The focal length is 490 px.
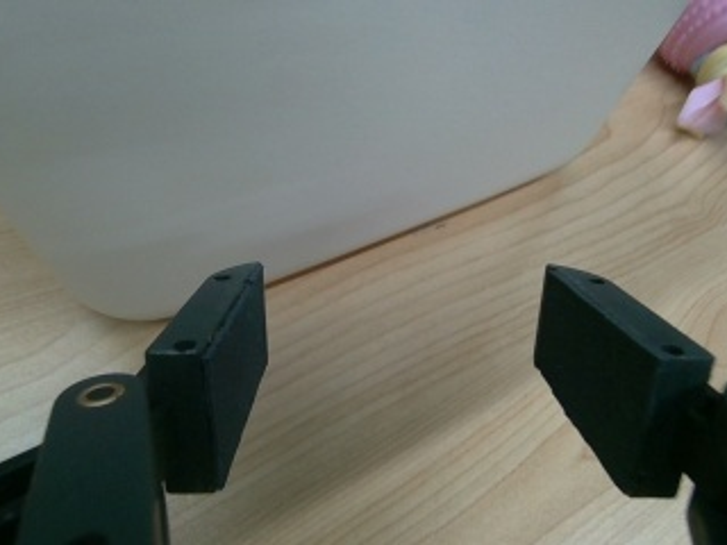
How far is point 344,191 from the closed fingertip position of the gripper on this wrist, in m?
0.062

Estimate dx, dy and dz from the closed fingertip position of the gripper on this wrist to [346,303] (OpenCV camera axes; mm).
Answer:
(-15, 6, 82)

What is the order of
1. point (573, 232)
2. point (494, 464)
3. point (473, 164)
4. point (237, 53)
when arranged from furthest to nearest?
point (573, 232) → point (473, 164) → point (494, 464) → point (237, 53)

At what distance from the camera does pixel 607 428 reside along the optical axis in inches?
3.13

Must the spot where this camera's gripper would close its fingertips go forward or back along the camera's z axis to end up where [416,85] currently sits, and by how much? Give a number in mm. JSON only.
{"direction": "forward", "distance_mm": 26}

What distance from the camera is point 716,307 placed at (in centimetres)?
21.9

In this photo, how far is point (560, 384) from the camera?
0.308 feet

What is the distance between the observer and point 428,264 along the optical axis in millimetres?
211

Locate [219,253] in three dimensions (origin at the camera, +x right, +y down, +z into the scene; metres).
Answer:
(-0.046, -0.006, 0.156)

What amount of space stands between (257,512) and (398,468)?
47 millimetres

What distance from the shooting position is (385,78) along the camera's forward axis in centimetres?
13.0

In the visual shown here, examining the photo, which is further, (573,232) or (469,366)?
(573,232)

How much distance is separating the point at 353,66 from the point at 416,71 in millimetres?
22

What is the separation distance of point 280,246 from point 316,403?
0.056 m

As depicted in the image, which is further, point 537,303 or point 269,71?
point 537,303

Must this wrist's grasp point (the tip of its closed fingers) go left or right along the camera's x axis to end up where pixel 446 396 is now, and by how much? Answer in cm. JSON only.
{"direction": "right", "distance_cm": 2.2}

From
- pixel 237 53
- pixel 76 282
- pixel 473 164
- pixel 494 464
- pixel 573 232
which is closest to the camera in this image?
pixel 237 53

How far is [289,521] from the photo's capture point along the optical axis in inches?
5.94

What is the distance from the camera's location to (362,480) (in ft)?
0.526

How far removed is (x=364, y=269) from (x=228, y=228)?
0.071 metres

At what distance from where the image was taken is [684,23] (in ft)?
0.950

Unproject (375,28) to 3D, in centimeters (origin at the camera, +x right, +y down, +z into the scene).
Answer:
(0.3, -5.8, 11.6)

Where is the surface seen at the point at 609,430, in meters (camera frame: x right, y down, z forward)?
(0.039, 0.025, 0.079)

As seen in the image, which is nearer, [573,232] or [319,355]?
[319,355]

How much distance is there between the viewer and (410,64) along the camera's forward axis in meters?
0.131

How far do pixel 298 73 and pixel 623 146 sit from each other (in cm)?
22.4

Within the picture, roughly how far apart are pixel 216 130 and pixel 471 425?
0.129 meters
